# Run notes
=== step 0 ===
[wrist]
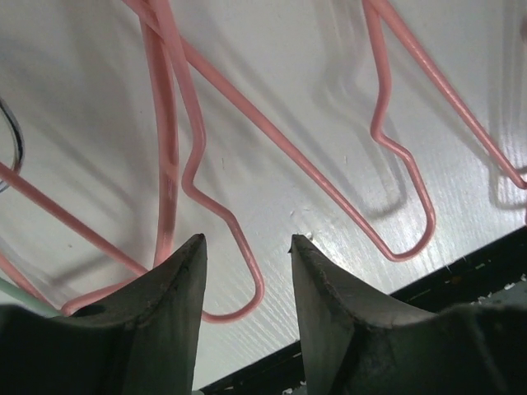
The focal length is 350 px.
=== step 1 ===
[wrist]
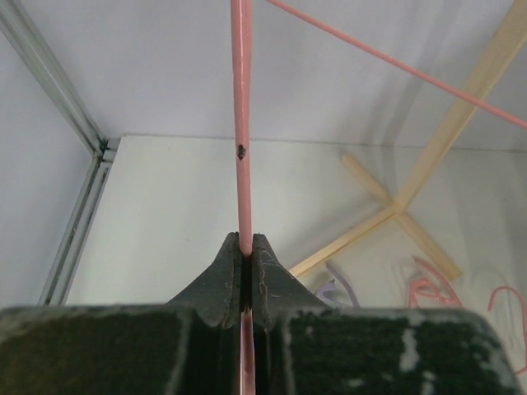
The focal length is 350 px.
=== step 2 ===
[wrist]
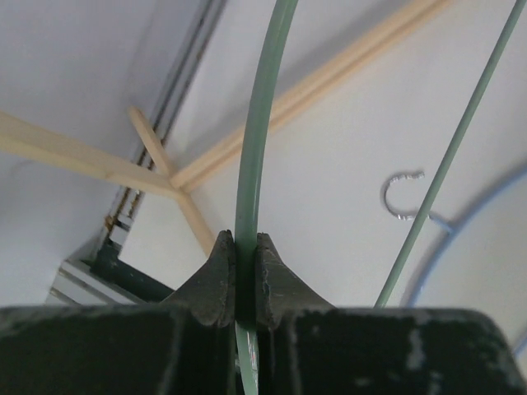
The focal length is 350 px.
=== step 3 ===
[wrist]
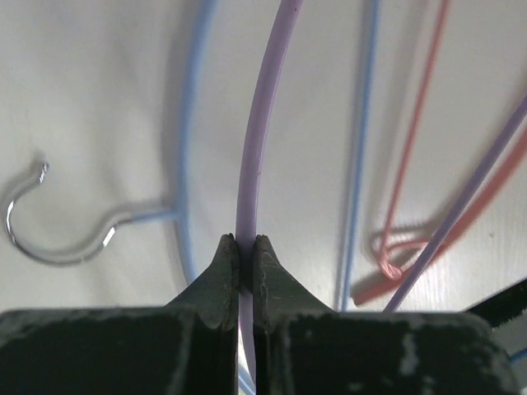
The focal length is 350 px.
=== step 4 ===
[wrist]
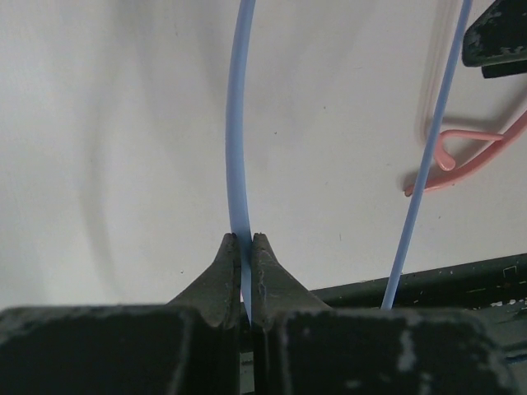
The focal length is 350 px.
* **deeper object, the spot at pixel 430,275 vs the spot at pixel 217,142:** spot at pixel 430,275
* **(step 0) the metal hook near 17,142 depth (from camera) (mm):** 135
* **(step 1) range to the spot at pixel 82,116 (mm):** 650
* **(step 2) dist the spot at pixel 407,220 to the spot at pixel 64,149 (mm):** 338
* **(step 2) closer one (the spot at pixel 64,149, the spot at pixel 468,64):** spot at pixel 64,149
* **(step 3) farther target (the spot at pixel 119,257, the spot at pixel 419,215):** spot at pixel 419,215
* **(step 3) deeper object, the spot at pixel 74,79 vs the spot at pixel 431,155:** spot at pixel 431,155
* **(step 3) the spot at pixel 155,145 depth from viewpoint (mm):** 176
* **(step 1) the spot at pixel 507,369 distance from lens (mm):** 32
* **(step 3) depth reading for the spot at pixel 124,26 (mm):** 153
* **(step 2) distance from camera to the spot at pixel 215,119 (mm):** 463
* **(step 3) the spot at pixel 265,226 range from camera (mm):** 215
